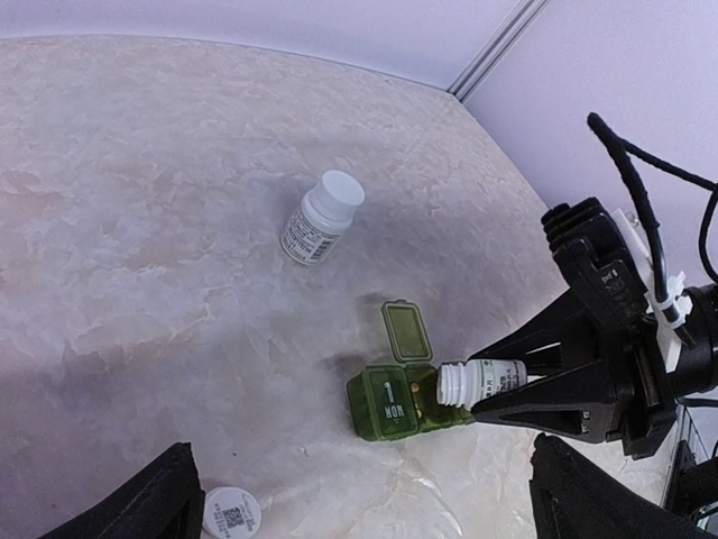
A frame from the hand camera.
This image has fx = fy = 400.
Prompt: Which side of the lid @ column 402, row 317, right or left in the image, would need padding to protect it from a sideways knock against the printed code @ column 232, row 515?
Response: left

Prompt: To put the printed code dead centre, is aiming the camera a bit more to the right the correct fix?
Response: no

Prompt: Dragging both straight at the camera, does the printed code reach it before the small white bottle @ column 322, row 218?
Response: yes

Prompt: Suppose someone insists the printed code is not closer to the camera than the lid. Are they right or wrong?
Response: wrong

